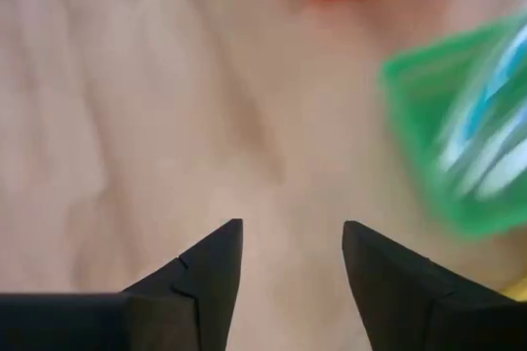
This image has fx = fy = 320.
How would you describe where the green basket at <425, 74> is, relative to the fingers, on all three gripper axes? Use millimetres. Roughly is fine. Digits only. Positive means right and down and forward.
=> (90, -46, 119)
The toothbrush at <513, 164> sideways from the fingers: how far? Use millimetres. Roughly is fine. Digits only. Positive means right.
=> 136
Is the toothbrush at <513, 164> still farther away than 50 millimeters along the line the tool tip is pointing?
=> yes
